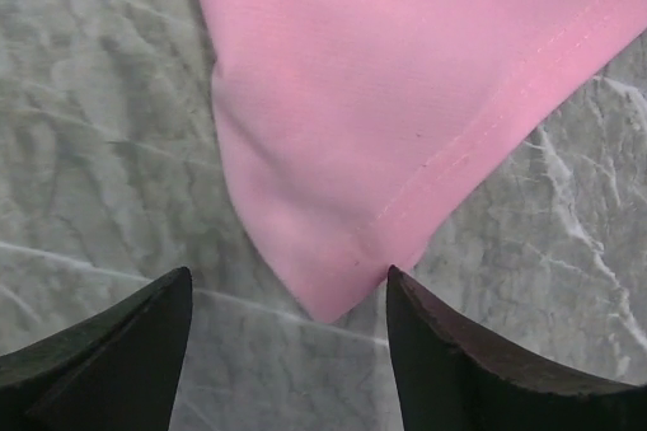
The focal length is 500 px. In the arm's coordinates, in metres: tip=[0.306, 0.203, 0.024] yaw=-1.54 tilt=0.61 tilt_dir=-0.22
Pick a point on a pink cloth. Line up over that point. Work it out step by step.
Pink cloth: pixel (393, 50)
Going straight down, the gripper lands at: (283, 275)
Offset right in the image ≈ 0.031 m
Offset up in the image ≈ 0.065 m
Image right, in the arm's axes = (cos(yaw), sin(yaw)) = (cos(-1.54), sin(-1.54)) = (0.031, -1.000)
Image up, in the arm's axes = (-sin(yaw), cos(yaw)) = (1.000, 0.031)
Move = offset right × image right + offset up × image up = 0.031 × (0.031, -1.000) + 0.065 × (1.000, 0.031) = (0.066, -0.029) m
Target = tip + move = (0.306, 0.203) + (0.066, -0.029) = (0.372, 0.174) m
Distance to move = √(0.066² + (-0.029)²) = 0.072 m
Lined up already (within 0.02 m)? 0.072 ≥ 0.02, so no
